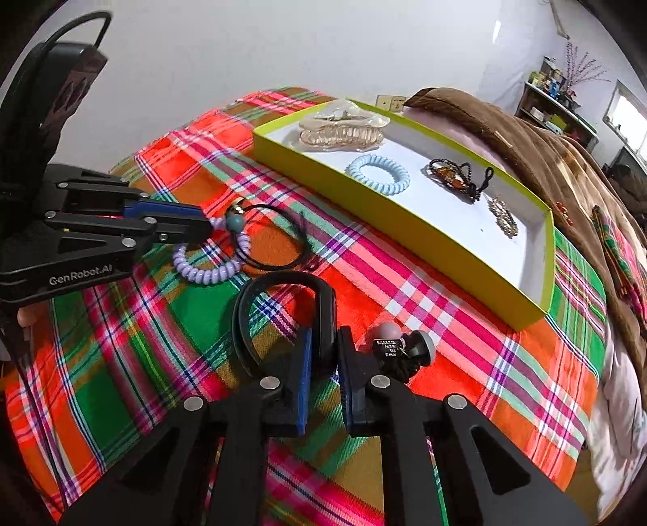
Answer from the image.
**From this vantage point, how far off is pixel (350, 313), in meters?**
about 0.141 m

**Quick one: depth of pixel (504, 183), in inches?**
about 7.8 in

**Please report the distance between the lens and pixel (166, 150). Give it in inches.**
about 9.1 in

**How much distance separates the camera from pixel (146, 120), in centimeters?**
about 59.5 cm

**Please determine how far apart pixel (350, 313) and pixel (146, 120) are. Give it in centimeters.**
about 96.4 cm

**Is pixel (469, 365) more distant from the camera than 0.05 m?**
yes

